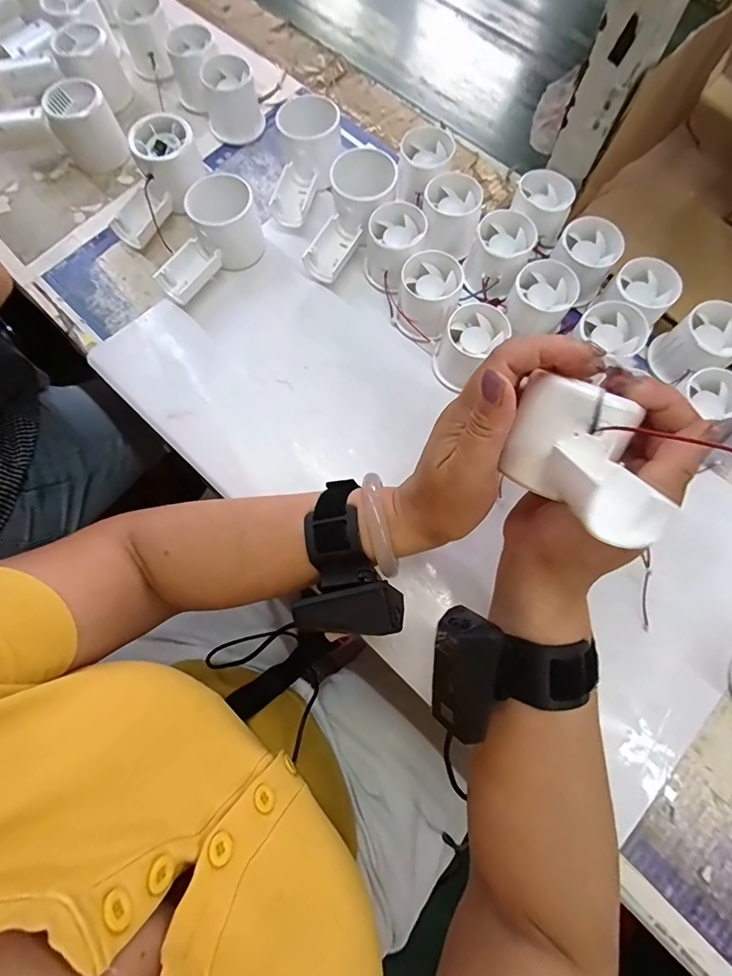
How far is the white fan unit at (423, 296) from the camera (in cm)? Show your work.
Edge pixels: (437, 250), (420, 342)
Actual size ≈ 8.2 cm
Apparent size = √((437 - 420)² + (342 - 250)²) = 94 px
Focal length ≈ 430 px
Depth = focal length × actual size / apparent size = 430 × 8.2 / 94 = 37.5 cm
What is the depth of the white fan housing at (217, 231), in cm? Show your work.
Edge pixels: (154, 276), (258, 216)
Actual size ≈ 11.0 cm
Apparent size = √((258 - 154)² + (276 - 216)²) = 120 px
Depth = focal length × actual size / apparent size = 430 × 11.0 / 120 = 39.4 cm
